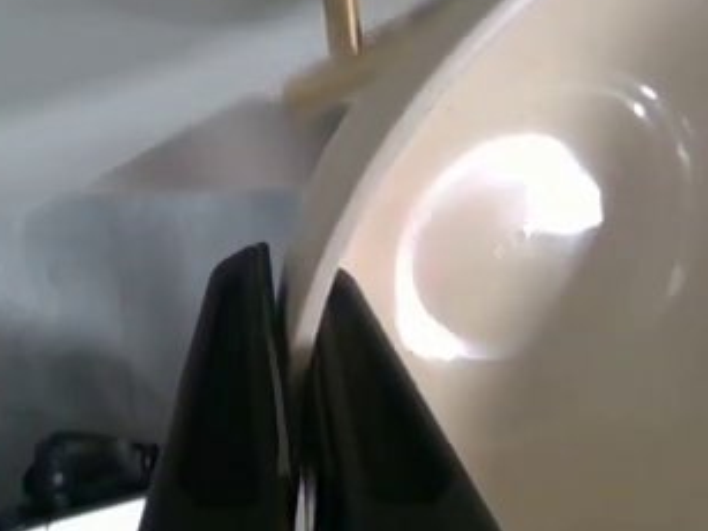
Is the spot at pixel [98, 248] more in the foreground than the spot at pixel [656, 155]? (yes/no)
No
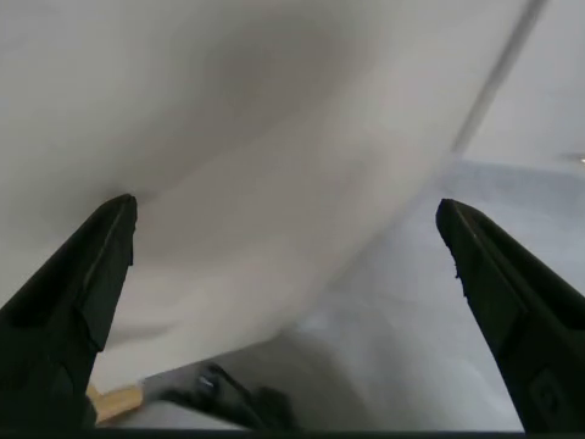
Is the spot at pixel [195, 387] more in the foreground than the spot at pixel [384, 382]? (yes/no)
Yes
